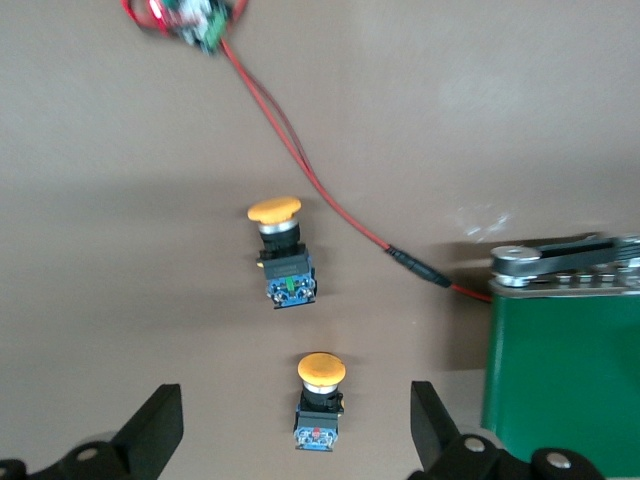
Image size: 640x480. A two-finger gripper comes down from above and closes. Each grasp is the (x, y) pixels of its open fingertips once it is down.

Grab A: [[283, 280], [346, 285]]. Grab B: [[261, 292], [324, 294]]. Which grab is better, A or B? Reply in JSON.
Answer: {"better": "B", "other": "finger_hits_object"}

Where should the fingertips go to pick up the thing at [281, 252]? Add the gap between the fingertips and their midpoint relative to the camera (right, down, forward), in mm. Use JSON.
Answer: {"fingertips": [[245, 255], [322, 244]], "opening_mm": 61, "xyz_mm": [-30, 4, 301]}

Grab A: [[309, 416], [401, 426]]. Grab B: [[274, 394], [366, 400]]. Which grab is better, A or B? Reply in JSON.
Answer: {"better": "B", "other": "finger_hits_object"}

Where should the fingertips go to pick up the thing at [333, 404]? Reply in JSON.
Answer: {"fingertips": [[285, 393], [355, 398]]}

